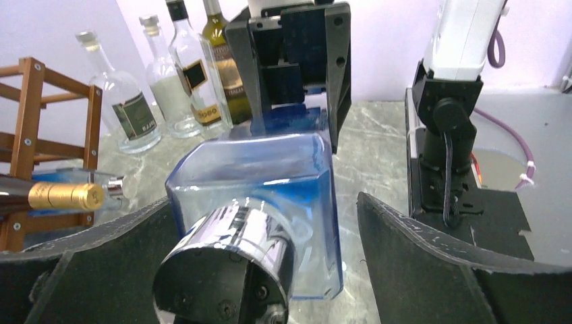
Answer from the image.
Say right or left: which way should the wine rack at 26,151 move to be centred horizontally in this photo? Right
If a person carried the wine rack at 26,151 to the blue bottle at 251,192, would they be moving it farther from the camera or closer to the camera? Closer
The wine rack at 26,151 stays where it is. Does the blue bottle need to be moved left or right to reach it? Left
